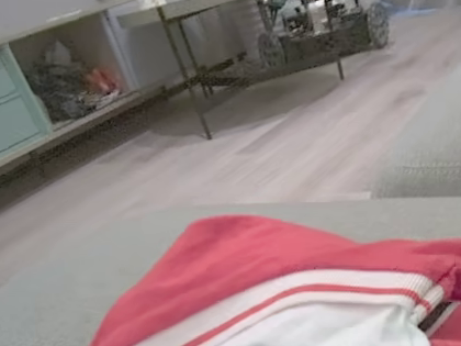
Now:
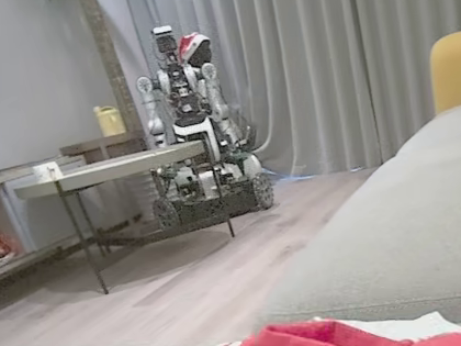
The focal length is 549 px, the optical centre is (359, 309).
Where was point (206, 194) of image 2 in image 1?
[315, 29]
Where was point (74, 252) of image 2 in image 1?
[177, 92]
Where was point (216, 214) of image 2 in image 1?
[325, 53]
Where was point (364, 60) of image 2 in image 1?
out of view
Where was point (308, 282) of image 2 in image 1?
[448, 128]
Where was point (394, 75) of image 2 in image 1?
out of view
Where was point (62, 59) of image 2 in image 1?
out of view
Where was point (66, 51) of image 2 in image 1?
out of view
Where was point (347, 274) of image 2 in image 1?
out of view
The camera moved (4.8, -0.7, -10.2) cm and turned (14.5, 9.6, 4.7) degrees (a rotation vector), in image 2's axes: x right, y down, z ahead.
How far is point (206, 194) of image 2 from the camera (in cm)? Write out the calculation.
Same point in image 1: (315, 29)
Lens distortion: small
With the camera's turn undone = (315, 29) rotated by (-14.5, -9.6, -4.7) degrees = (212, 189)
Disparity in x = 212 - 206 = 6 px, too small to triangulate
Estimated depth ≈ 276.5 cm
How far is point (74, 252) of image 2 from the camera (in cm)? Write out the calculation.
Same point in image 1: (177, 92)
Lens distortion: small
With the camera's turn undone = (177, 92) rotated by (-14.5, -9.6, -4.7) degrees = (71, 250)
Disparity in x = 71 - 74 = -3 px, too small to triangulate
Estimated depth ≈ 282.9 cm
